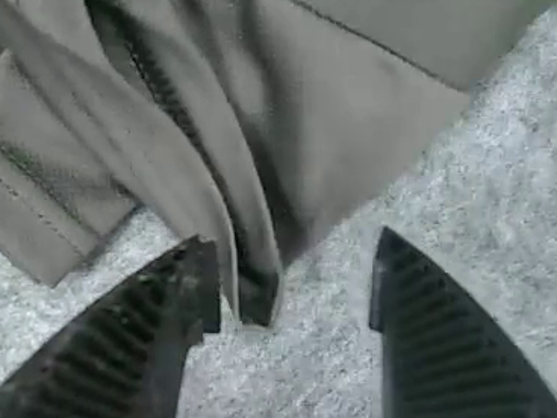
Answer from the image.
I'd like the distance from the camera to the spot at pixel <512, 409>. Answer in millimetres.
89

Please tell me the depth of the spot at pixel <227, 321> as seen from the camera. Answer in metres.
0.207

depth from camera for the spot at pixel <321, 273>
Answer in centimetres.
20.8

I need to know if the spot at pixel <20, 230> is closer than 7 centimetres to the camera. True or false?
false

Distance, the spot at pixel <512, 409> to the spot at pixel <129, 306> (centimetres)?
5.8

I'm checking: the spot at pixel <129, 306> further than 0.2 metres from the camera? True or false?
false

